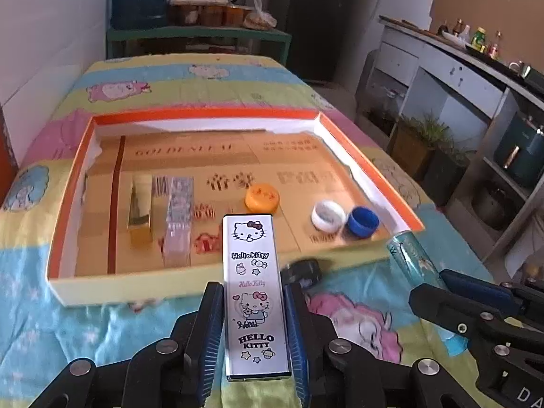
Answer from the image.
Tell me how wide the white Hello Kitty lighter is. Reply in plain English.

My estimate is 0.023m.

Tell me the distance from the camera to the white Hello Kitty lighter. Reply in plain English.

Roughly 0.113m from the viewpoint.

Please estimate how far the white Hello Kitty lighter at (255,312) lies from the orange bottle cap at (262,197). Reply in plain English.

approx 0.151m

